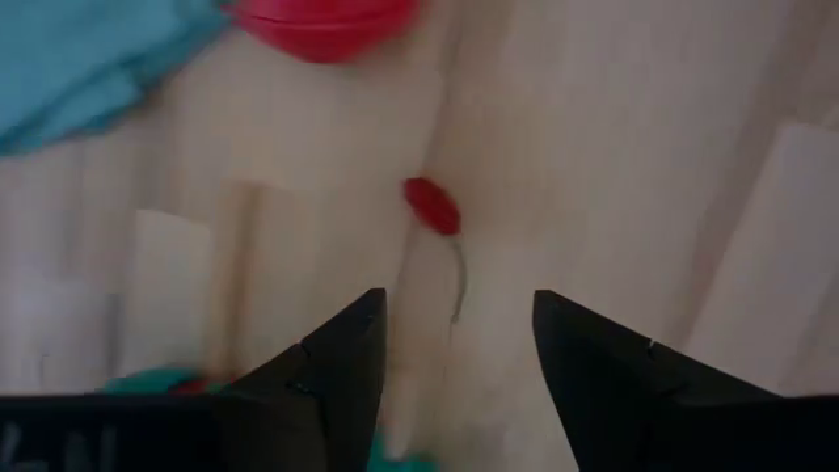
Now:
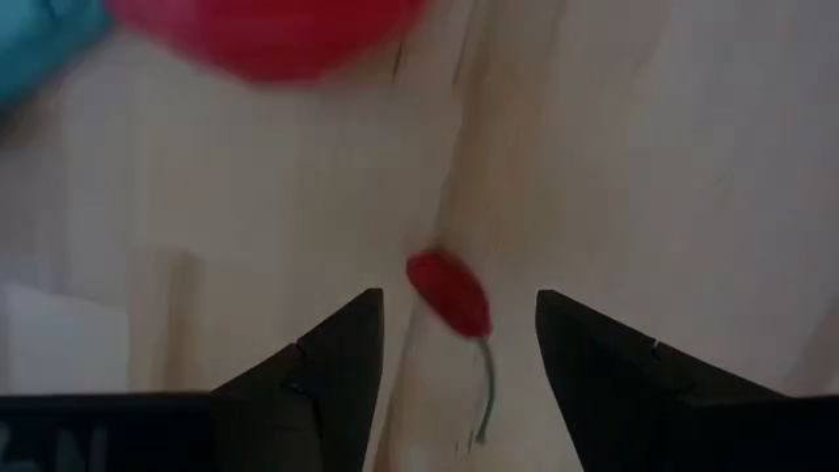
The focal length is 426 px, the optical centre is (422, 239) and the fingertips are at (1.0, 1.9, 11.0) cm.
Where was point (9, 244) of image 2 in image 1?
[142, 176]
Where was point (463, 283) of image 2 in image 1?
[441, 198]
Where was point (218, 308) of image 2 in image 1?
[275, 224]
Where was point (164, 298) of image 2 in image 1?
[239, 217]
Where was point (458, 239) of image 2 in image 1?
[439, 169]
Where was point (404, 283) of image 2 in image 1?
[403, 204]
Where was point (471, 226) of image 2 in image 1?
[448, 162]
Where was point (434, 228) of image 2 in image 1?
[422, 163]
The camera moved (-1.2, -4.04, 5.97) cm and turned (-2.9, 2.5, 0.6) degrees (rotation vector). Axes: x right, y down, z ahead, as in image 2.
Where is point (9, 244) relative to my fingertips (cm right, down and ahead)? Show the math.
In image 1: (142, 176)
Lens distortion: small
Without the rotation = (142, 176) rotated by (2.9, -2.5, -0.6) degrees = (111, 155)
Parallax in x = 111 - 9 = 102 px
Pixels from centre = 111 - 422 = -311 px
Depth = (focal length * move right - pixels from centre * move ahead) / parallax = (426 * (-1.2) - (-311) * 5.97) / 102 = (-511.2 - (-1856.67)) / 102 = 1345.47 / 102 = 13.2 cm
Right of the camera ~ -13.0 cm
Down from the camera ~ 0.1 cm
Offset = (right, down, depth) - fingertips = (-13.0, 0.1, 13.2) - (1.0, 1.9, 11.0) = (-14.0, -1.8, 2.2) cm
Between the fingers? no
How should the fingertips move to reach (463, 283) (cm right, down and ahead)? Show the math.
In image 1: (441, 198)
Lens distortion: small
Without the rotation = (441, 198) rotated by (2.9, -2.5, -0.6) degrees = (422, 176)
Parallax in y = 176 - 283 = -107 px
Pixels from centre = 176 - 239 = -63 px
Depth = (focal length * move down - pixels from centre * move ahead) / parallax = (426 * (-4.04) - (-63) * 5.97) / (-107) = (-1721.04 - (-376.11)) / (-107) = -1344.93 / (-107) = 12.6 cm
Right of the camera = (x - centre x) * depth / focal length = (463 - 422) * 12.6 / 426 = 1.2 cm
Down from the camera = (y - centre y) * depth / focal length = (283 - 239) * 12.6 / 426 = 1.3 cm
Offset = (right, down, depth) - fingertips = (1.2, 1.3, 12.6) - (1.0, 1.9, 11.0) = (0.2, -0.6, 1.6) cm
Between the fingers? no
